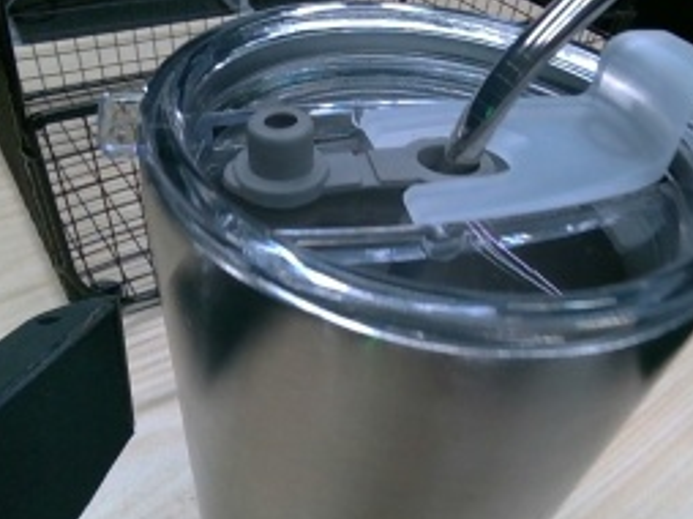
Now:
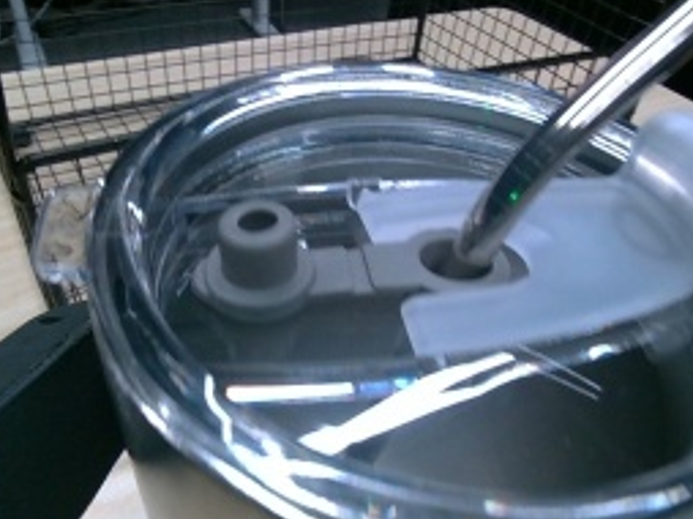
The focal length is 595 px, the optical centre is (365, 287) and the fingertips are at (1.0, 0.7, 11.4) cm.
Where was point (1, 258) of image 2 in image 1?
[2, 225]
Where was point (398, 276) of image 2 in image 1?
[400, 172]
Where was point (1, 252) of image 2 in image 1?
[2, 220]
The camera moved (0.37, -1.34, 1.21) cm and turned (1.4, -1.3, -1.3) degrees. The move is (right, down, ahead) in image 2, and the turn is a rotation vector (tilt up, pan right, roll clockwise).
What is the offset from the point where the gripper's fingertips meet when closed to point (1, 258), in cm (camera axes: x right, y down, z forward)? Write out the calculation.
In image 1: (2, 225)
Lens distortion: small
Without the rotation = (2, 225) rotated by (-1.4, 1.3, 1.3) degrees = (22, 232)
Parallax in y = 232 - 258 = -26 px
Pixels from centre = 232 - 287 = -55 px
Depth = (focal length · move down - pixels from centre · move ahead) / parallax = (595 · (-1.34) - (-55) · 1.21) / (-26) = (-797.3 - (-66.55)) / (-26) = -730.75 / (-26) = 28.1 cm
Right of the camera ≈ -17.4 cm
Down from the camera ≈ -1.4 cm
From the fingertips = (right, down, depth) - fingertips = (-17.4, -1.4, 28.1) - (1.0, 0.7, 11.4) = (-18.4, -2.1, 16.7) cm
If I closed now, would that point be between the fingertips? no
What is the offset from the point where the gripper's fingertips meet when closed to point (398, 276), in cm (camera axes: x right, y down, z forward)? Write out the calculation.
In image 1: (400, 172)
Lens distortion: small
Without the rotation = (400, 172) rotated by (-1.4, 1.3, 1.3) degrees = (416, 188)
Parallax in y = 188 - 276 = -88 px
Pixels from centre = 188 - 287 = -99 px
Depth = (focal length · move down - pixels from centre · move ahead) / parallax = (595 · (-1.34) - (-99) · 1.21) / (-88) = (-797.3 - (-119.79)) / (-88) = -677.51 / (-88) = 7.7 cm
Right of the camera = (x - centre x) · depth / focal length = (398 - 365) · 7.7 / 595 = 0.4 cm
Down from the camera = (y - centre y) · depth / focal length = (276 - 287) · 7.7 / 595 = -0.1 cm
From the fingertips = (right, down, depth) - fingertips = (0.4, -0.1, 7.7) - (1.0, 0.7, 11.4) = (-0.6, -0.8, -3.7) cm
If I closed now, would that point be between the fingertips? no
